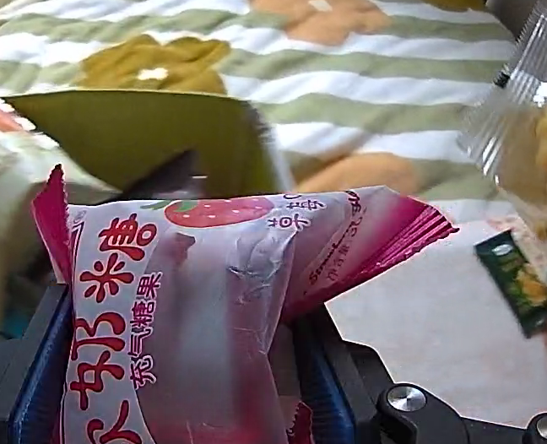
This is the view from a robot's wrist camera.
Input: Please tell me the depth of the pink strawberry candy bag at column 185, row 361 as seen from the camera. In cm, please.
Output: 9.3
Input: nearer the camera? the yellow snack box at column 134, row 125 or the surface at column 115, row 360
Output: surface at column 115, row 360
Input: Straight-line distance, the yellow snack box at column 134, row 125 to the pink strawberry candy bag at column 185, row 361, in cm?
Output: 27.8
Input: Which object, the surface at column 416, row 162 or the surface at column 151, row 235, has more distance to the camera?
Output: surface at column 416, row 162
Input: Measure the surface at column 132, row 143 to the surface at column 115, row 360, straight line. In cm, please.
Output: 27.7
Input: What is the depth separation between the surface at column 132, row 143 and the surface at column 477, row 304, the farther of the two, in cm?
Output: 9.6
